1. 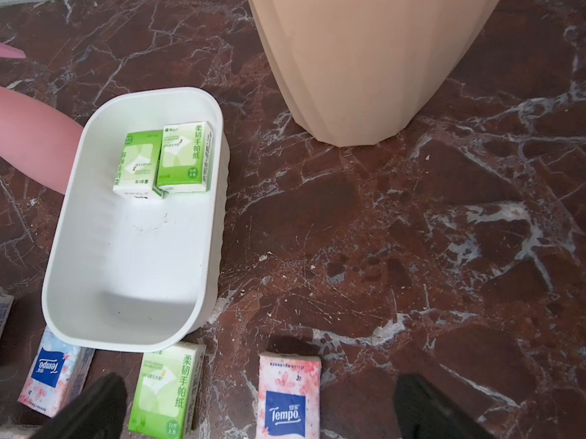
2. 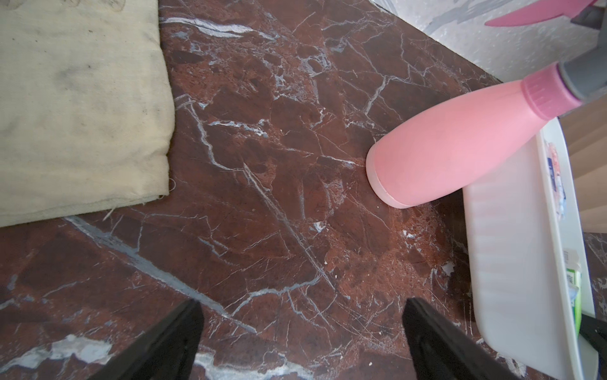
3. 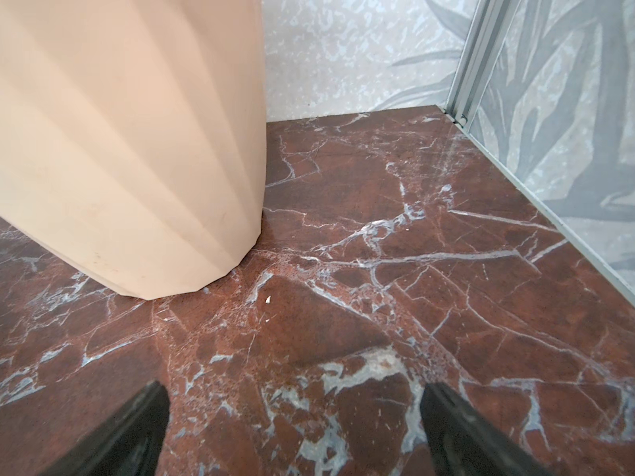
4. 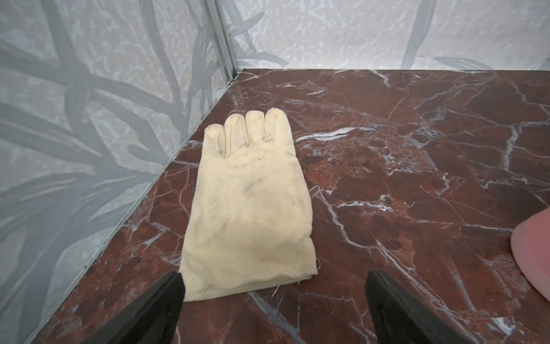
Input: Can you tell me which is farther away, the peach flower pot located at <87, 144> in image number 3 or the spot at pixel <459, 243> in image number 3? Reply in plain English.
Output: Probably the spot at pixel <459, 243> in image number 3.
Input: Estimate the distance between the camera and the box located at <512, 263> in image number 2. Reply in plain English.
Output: It's about 168 mm away.
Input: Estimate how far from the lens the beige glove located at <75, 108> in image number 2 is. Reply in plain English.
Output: Estimated at 160 mm.
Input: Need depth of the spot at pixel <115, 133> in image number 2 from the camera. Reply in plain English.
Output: Estimated at 164 mm.
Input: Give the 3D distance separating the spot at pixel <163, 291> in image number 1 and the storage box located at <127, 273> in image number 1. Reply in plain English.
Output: Best guess: 52 mm.
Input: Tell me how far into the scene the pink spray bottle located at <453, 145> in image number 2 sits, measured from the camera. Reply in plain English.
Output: It's about 160 mm away.
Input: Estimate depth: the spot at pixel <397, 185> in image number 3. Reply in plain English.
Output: The depth is 288 mm.
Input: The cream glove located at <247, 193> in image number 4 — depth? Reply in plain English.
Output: I'd estimate 231 mm.
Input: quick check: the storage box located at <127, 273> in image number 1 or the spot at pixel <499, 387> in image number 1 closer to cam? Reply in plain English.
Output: The spot at pixel <499, 387> in image number 1, by the look of it.
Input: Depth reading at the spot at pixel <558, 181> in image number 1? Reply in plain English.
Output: The camera is 298 mm from the spot at pixel <558, 181> in image number 1.
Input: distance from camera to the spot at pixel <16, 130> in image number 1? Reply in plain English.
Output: I'd estimate 251 mm.
